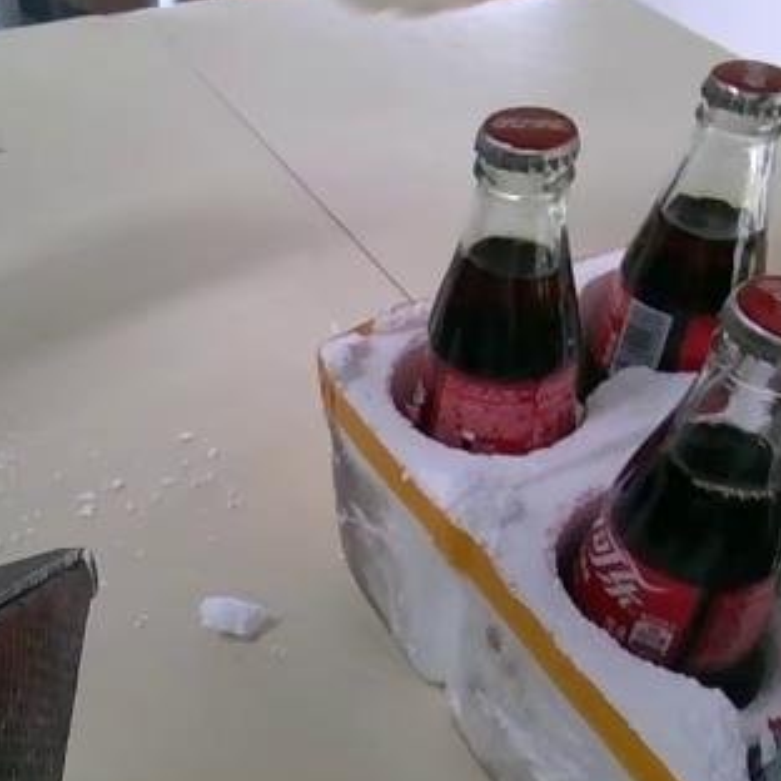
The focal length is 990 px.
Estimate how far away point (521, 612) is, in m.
0.262
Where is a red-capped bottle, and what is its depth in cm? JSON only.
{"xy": [499, 371], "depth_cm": 30.1}
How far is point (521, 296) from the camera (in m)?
0.291
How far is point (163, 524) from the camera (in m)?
0.428
